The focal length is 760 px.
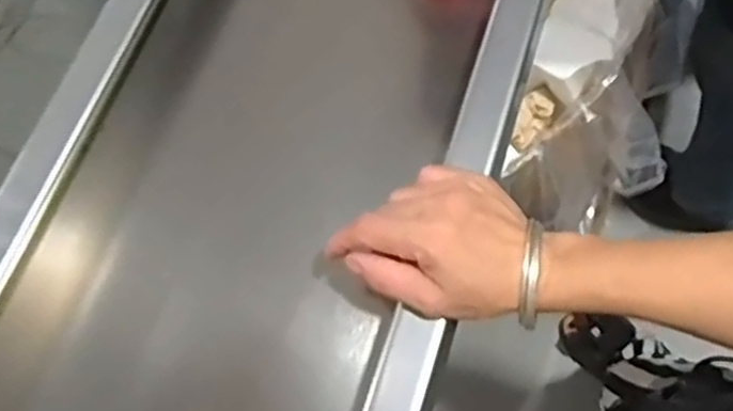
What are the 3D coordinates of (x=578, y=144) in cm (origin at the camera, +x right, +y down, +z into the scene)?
(22.6, -6.4, 78.5)

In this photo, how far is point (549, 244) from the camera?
17.48 inches

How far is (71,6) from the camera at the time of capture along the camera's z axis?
1.835 meters

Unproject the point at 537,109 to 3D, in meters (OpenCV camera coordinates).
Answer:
(0.200, -0.111, 0.862)

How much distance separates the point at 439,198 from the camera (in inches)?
17.87

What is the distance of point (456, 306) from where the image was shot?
44.8 cm

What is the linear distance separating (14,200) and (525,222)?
32.2 cm

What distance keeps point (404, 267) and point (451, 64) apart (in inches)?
15.81

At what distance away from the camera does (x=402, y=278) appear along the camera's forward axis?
45.4 centimetres

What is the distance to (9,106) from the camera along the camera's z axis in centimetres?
175.3

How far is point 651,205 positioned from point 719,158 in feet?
1.011

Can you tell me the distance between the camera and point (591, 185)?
3.037 feet

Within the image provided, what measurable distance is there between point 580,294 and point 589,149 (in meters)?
0.408

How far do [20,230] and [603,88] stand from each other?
1.694 feet

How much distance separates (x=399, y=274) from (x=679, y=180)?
2.751 feet

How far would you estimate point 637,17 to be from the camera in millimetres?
832

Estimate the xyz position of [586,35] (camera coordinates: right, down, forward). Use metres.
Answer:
(0.253, -0.196, 0.839)

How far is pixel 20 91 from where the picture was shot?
1.768m
